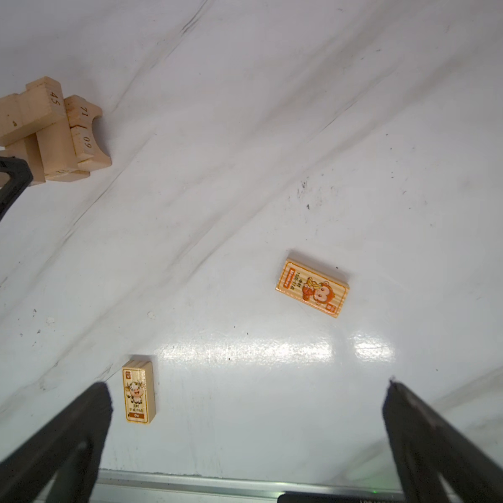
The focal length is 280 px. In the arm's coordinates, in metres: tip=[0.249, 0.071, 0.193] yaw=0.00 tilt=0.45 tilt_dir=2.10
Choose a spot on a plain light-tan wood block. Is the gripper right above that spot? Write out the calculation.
Plain light-tan wood block: at (24, 112)
Going straight down, the gripper lands at: (286, 283)
Error right in the picture ≈ -0.212 m
Error up in the picture ≈ 0.137 m
Picture right, in the arm's axes = (cos(yaw), sin(yaw)) = (cos(0.00), sin(0.00)) = (1.000, 0.000)
Picture up, in the arm's axes = (-sin(yaw), cos(yaw)) = (0.000, 1.000)
Move = error right · picture right + error up · picture up = -0.212 · (1.000, 0.000) + 0.137 · (0.000, 1.000) = (-0.212, 0.137) m
Goal = tip + move = (0.249, 0.071) + (-0.212, 0.137) = (0.037, 0.208) m
Length of the move = √((-0.212)² + 0.137²) = 0.252 m
Lined up (within 0.02 m)? 0.252 ≥ 0.02, so no
